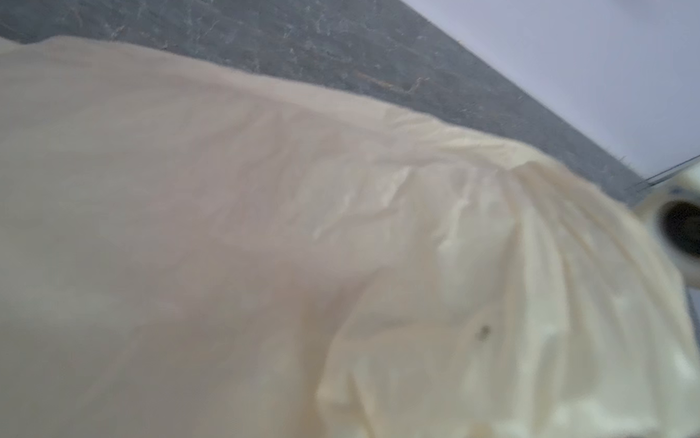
1. I'd like the distance from the camera to the spot at pixel (696, 138). Use inches. Tell me briefly.
Its depth is about 25.6 inches.
2. The spot at pixel (250, 60) nearer to the lens than the spot at pixel (659, 9)? (Y/N)
Y
3. For my depth test, please say which of the spot at pixel (675, 133) and the spot at pixel (260, 44) is the farther object. Tell me briefly.
The spot at pixel (675, 133) is the farther one.
4. Estimate the true distance between the spot at pixel (250, 60) and the spot at pixel (260, 44). Use inches. Tell me briefly.
They're about 1.0 inches apart.
5. Would you say the spot at pixel (663, 35) lies more than 31 inches from where the camera is? (Y/N)
N
